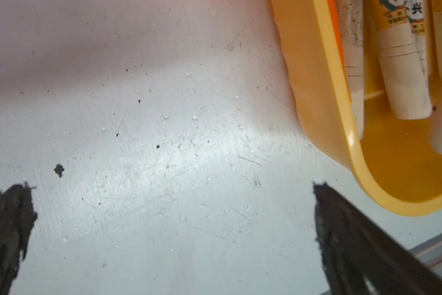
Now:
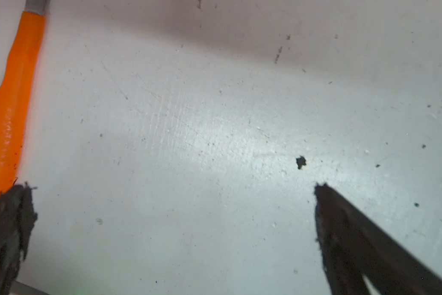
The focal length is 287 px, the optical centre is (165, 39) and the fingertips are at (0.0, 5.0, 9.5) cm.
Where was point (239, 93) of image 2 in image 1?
out of view
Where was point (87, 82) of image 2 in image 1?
out of view
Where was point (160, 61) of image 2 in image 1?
out of view
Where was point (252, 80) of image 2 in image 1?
out of view
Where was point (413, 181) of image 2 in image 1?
[146, 130]
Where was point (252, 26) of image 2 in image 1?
out of view
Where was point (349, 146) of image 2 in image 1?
[89, 133]
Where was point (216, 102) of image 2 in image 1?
out of view
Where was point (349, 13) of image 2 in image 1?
[34, 30]
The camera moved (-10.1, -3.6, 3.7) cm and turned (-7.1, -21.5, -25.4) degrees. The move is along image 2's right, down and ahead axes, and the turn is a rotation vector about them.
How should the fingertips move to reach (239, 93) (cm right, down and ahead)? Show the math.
Match in image 1: out of view, so can't triangulate
Depth: about 17.8 cm
Right of the camera: about 4.6 cm
Down from the camera: about 3.1 cm
Offset = (right, down, depth) - fingertips = (4.6, 3.1, 17.8) - (0.0, 5.0, 9.5) = (4.6, -1.9, 8.3) cm
Between the fingers? no
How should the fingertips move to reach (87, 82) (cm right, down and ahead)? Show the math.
Match in image 1: out of view, so can't triangulate
Depth: about 19.6 cm
Right of the camera: about -5.3 cm
Down from the camera: about 2.7 cm
Offset = (right, down, depth) - fingertips = (-5.3, 2.7, 19.6) - (0.0, 5.0, 9.5) = (-5.3, -2.3, 10.1) cm
Between the fingers? no
